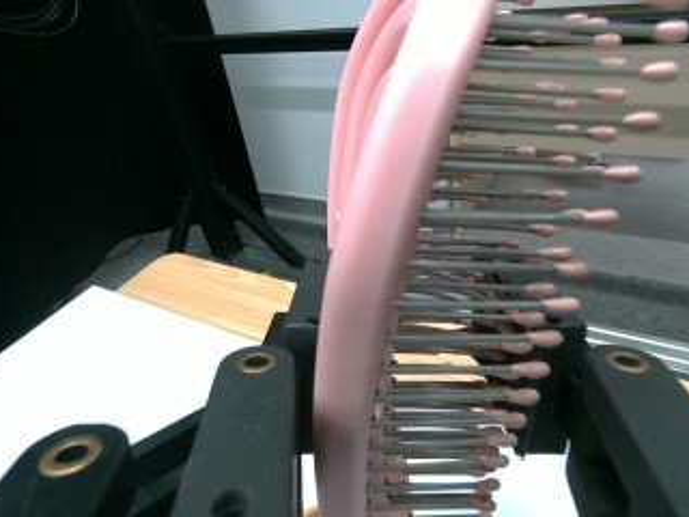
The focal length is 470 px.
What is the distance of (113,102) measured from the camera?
133.6 cm

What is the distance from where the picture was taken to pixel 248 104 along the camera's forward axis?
159.8 cm

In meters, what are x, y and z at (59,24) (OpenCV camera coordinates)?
(-0.700, -0.576, 1.186)

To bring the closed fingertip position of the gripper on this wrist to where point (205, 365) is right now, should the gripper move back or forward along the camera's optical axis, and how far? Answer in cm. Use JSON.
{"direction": "forward", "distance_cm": 29.4}

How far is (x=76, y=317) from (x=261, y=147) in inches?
50.61

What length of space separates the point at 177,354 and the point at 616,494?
1.334 ft

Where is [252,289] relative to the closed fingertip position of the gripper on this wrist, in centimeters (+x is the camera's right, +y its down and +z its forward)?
(-11.3, 2.7, 39.9)

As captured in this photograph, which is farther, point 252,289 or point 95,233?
point 95,233

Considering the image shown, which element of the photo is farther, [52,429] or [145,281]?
[145,281]

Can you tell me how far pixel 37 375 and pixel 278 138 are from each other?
4.271 feet

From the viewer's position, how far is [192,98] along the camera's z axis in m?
1.359

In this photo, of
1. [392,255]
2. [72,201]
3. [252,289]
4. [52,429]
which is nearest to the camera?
[392,255]

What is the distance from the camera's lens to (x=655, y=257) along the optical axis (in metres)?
1.309

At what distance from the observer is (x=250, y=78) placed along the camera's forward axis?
1529 mm

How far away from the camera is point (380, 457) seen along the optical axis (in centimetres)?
8.2

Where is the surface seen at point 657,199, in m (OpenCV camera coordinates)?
(1.071, -0.203, 1.531)

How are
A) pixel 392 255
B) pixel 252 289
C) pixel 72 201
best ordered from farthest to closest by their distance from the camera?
pixel 72 201
pixel 252 289
pixel 392 255

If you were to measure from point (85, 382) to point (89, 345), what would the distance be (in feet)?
0.160

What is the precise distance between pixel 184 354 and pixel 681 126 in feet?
3.994

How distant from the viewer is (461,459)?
0.084 metres

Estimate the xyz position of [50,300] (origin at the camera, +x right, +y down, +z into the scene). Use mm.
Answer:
(-840, 120, 1385)

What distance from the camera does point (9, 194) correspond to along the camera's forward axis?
3.936ft

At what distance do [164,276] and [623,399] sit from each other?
55.5 cm

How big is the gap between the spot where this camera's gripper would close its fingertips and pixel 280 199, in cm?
173.6

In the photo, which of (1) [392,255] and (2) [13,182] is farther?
(2) [13,182]

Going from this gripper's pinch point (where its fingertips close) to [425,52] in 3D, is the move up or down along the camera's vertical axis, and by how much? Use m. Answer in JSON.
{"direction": "up", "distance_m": 0.030}

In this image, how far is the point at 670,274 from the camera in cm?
124.4
